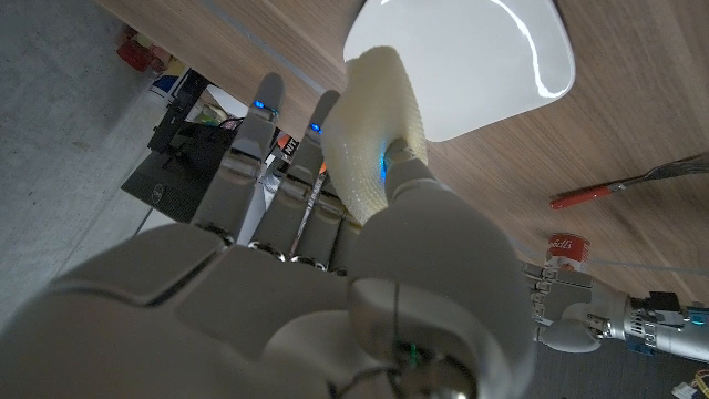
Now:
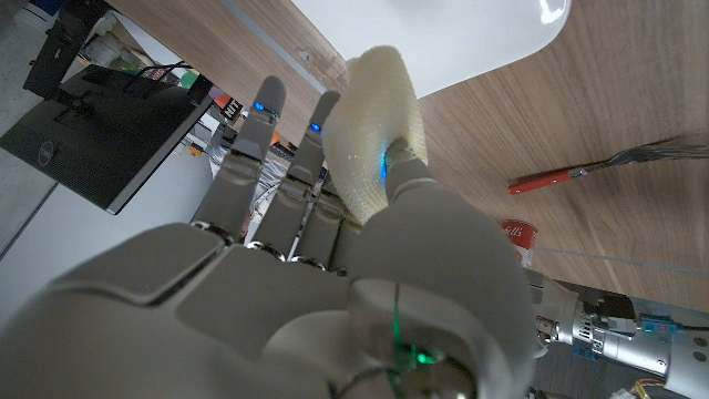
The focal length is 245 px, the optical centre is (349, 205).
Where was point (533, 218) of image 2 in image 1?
[583, 231]
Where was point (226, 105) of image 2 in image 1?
[286, 144]
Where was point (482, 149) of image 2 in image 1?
[521, 170]
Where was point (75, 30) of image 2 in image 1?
[186, 102]
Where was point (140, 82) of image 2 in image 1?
[219, 132]
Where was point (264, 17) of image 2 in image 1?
[332, 85]
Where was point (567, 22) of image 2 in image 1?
[578, 77]
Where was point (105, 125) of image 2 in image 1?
[198, 169]
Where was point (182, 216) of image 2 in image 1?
hidden
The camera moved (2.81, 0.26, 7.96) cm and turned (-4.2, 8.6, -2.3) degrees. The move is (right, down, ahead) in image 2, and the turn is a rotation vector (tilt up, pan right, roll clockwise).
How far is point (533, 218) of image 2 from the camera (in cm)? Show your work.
Match in image 1: (583, 231)
Lens distortion: small
Without the rotation = (583, 231) rotated by (4.2, -8.6, 2.3) degrees = (519, 219)
Parallax in x = 519 - 533 = -14 px
Pixels from centre = 519 - 349 = 170 px
Depth = (focal length * move right - pixels from centre * move ahead) / parallax = (245 * 2.81 - 170 * 7.96) / (-14) = (688.45 - 1353.2) / (-14) = -664.75 / (-14) = 47.5 cm
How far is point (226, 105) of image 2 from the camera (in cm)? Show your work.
Match in image 1: (286, 144)
Lens distortion: small, but non-square pixels can throw off triangulation
Depth by eye ~ 76.4 cm
